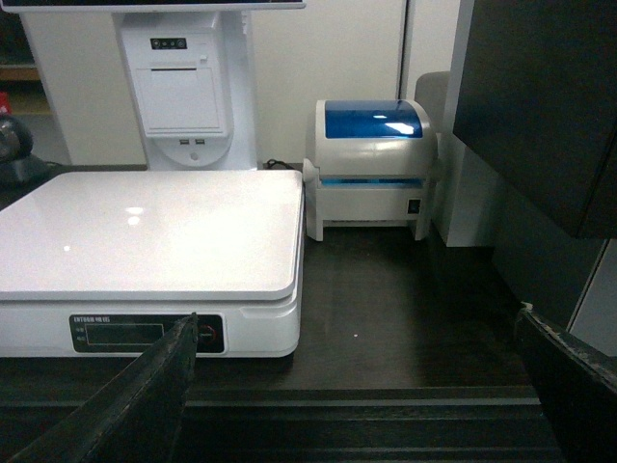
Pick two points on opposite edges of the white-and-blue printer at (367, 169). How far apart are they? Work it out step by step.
Real size ≈ 17.1 cm
Edge pixels: (303, 170), (433, 169)
Size in the image = √((433 − 303)² + (170 − 169)²) = 130 px
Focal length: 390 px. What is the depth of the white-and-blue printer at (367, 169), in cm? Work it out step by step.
Depth = focal length × real size ÷ size in the image = 390 × 17.1 ÷ 130 = 51.3 cm
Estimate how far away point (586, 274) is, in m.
0.322
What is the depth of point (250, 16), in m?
0.587
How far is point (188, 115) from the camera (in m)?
0.564
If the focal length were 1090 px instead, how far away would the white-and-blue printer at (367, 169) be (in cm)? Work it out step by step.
Depth = focal length × real size ÷ size in the image = 1090 × 17.1 ÷ 130 = 143.4 cm
